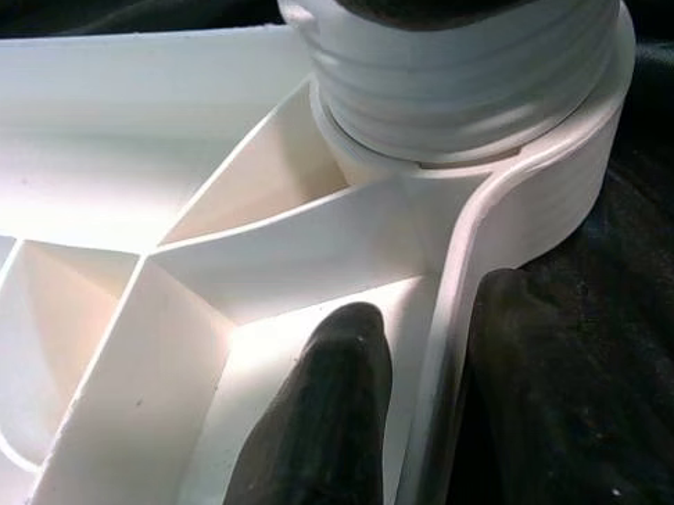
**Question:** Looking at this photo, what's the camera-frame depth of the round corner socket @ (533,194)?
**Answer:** about 3.7 inches

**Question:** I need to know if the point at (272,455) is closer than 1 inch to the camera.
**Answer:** no

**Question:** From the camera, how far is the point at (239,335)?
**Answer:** about 6.0 inches

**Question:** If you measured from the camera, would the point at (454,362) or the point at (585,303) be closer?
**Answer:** the point at (454,362)

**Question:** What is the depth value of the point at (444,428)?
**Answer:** about 3.2 inches

